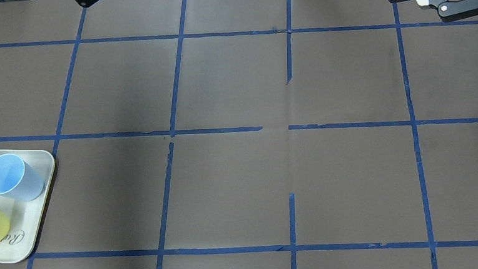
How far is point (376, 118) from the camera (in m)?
0.88
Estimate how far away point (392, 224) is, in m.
0.79
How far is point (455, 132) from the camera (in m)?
0.86
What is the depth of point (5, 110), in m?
0.94
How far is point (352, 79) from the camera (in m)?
0.92
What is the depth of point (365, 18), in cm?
98.1
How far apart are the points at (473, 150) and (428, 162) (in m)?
0.09
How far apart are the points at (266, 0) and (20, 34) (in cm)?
58.2
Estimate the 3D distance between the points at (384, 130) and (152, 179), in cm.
46.6
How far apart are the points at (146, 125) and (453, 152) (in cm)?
61.5
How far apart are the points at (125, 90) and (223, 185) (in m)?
0.31
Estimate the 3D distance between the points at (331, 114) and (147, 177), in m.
0.39
